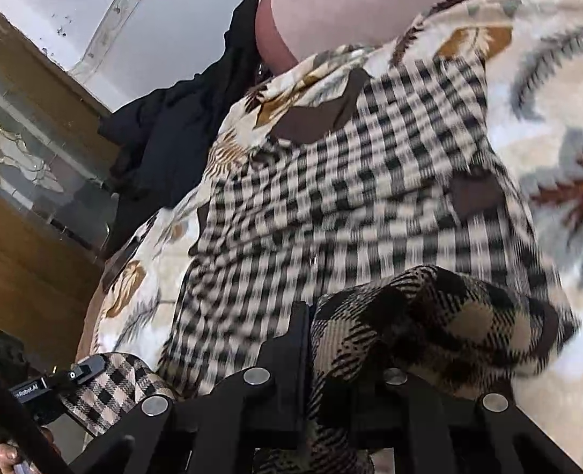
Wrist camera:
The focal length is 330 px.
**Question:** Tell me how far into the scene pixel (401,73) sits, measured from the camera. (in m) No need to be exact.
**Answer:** 0.37 m.

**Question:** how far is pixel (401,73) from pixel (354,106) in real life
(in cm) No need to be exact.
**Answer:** 8 cm.

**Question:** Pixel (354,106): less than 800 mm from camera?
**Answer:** Yes.

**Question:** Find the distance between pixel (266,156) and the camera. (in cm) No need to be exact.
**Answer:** 49 cm.

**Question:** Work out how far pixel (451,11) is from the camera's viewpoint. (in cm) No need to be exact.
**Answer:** 40 cm.

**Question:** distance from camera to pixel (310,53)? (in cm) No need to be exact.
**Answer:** 62 cm.

